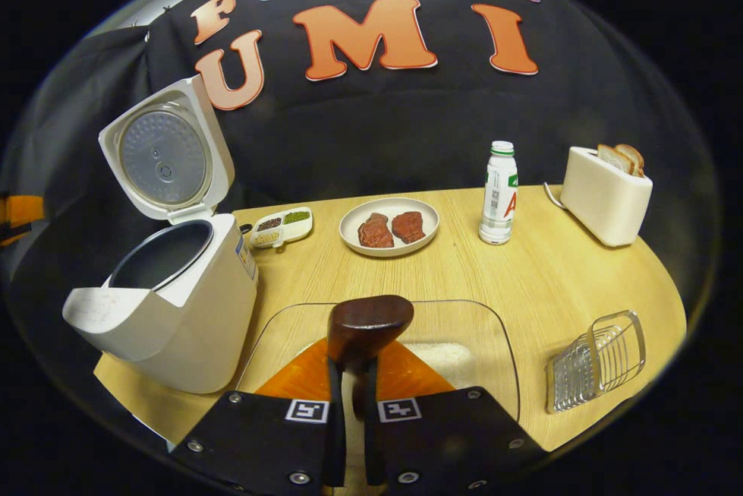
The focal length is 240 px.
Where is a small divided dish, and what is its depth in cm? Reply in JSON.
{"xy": [283, 227], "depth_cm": 60.0}
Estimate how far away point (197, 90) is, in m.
0.229
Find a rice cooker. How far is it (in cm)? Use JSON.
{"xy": [165, 316], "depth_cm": 15.6}
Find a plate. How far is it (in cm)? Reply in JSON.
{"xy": [391, 206], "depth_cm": 58.2}
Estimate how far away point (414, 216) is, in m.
0.521
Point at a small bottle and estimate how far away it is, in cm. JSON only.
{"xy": [502, 168], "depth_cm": 32.6}
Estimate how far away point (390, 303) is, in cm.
8.5
